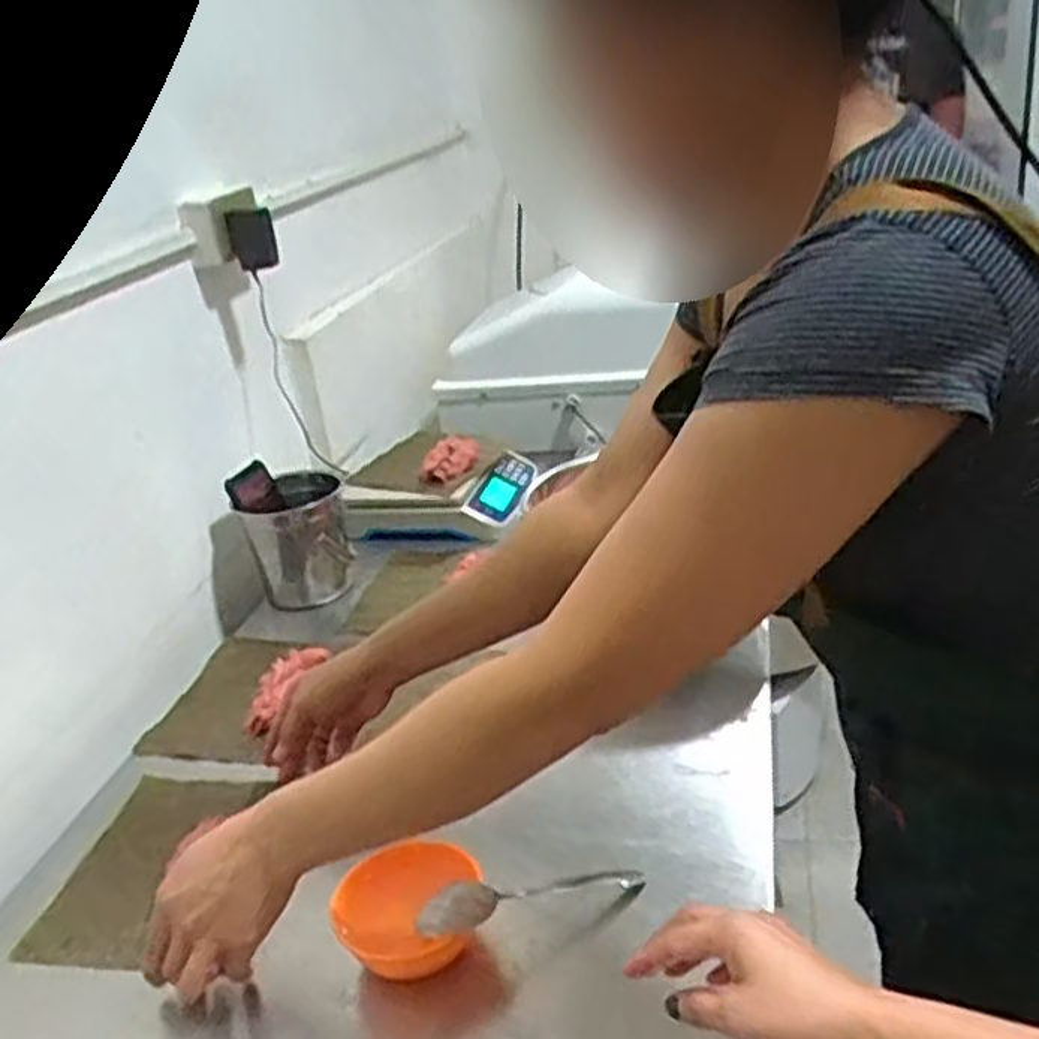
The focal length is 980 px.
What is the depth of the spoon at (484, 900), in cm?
69.9
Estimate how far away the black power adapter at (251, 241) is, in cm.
120.4
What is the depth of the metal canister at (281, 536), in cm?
120.7
